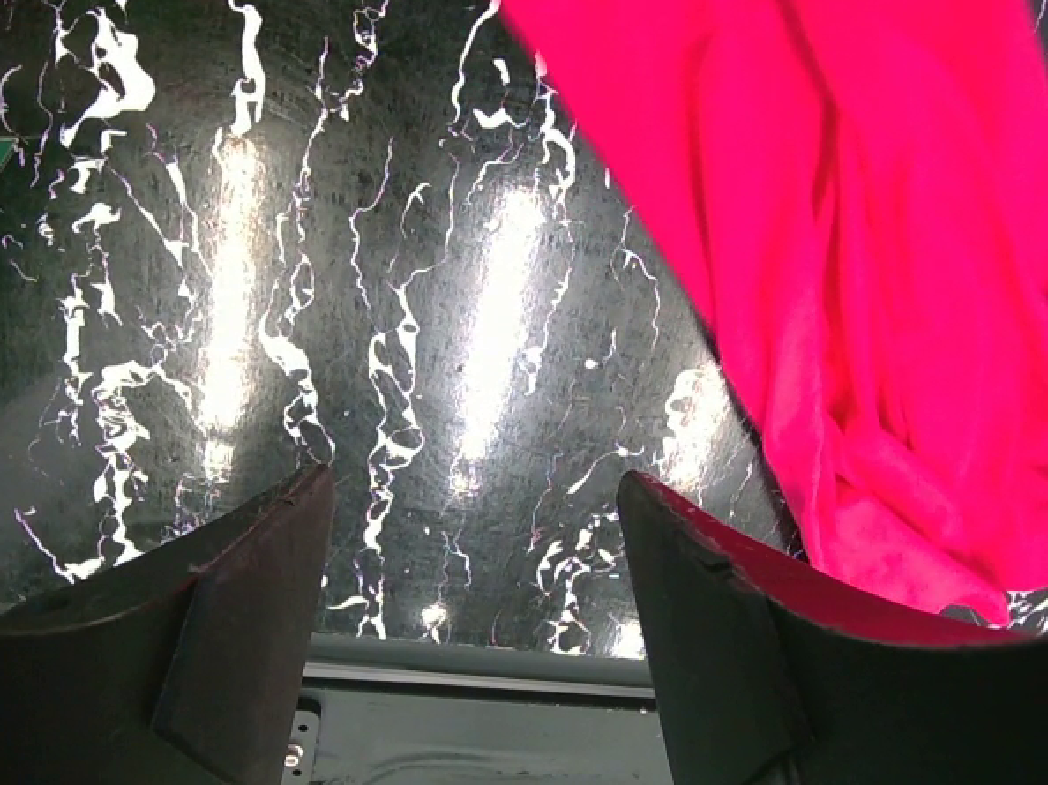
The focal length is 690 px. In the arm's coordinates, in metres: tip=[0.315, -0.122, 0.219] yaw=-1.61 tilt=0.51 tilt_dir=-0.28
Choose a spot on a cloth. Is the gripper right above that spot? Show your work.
Cloth: at (823, 138)
Where the gripper would land: (427, 287)
Gap right in the picture ≈ 0.189 m
Gap up in the picture ≈ 0.071 m
Picture right, in the arm's axes = (cos(yaw), sin(yaw)) = (cos(-1.61), sin(-1.61)) = (-0.039, -0.999)
Picture up, in the arm's axes = (-sin(yaw), cos(yaw)) = (0.999, -0.039)
Move = gap right * picture right + gap up * picture up = 0.189 * (-0.039, -0.999) + 0.071 * (0.999, -0.039) = (0.064, -0.192) m
New position = tip + move = (0.315, -0.122) + (0.064, -0.192) = (0.379, -0.314) m
Distance to move = sqrt(0.064^2 + (-0.192)^2) = 0.202 m
Lined up (within 0.02 m)? 0.202 >= 0.02, so no
